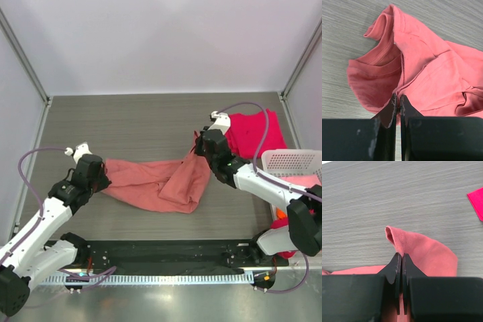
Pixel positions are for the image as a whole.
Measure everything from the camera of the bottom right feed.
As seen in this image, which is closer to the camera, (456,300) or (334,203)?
(456,300)

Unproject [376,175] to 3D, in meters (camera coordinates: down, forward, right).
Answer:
(-0.199, 0.393, -0.078)

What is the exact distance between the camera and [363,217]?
36.7 cm

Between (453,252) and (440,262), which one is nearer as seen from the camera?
(440,262)

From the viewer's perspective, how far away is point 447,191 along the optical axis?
31.2 centimetres

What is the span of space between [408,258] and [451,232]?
0.190m

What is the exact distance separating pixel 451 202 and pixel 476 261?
0.141m

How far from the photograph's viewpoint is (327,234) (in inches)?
15.39

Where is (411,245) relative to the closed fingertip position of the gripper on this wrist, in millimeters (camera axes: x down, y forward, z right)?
(-13, 27, 12)

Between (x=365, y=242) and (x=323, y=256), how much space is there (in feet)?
0.445

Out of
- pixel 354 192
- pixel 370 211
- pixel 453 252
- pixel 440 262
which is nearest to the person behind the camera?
pixel 440 262

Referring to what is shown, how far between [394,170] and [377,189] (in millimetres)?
71

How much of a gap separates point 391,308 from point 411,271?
0.036 metres

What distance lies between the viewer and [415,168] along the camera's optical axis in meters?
0.357

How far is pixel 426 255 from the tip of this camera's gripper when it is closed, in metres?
0.073

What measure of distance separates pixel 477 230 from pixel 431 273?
14.2 cm

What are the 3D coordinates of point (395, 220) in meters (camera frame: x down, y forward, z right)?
(-0.052, 0.334, -0.017)

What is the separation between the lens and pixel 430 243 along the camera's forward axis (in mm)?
216

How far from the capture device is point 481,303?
0.030 meters

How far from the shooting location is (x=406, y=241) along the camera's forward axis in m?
0.165

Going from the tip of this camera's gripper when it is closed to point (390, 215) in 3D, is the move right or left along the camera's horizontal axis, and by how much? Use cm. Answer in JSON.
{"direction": "left", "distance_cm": 3.1}

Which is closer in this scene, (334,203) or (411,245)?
(411,245)

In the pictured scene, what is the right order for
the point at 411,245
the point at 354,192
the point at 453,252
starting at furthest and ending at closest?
the point at 354,192 > the point at 453,252 > the point at 411,245

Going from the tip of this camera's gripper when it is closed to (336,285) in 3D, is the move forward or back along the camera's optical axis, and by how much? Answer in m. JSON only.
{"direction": "back", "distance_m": 0.116}

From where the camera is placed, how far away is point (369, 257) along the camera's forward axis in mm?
330

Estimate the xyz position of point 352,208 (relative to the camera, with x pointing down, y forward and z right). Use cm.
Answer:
(-9.8, 38.8, -14.7)

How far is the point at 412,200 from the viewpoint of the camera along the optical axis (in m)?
0.334
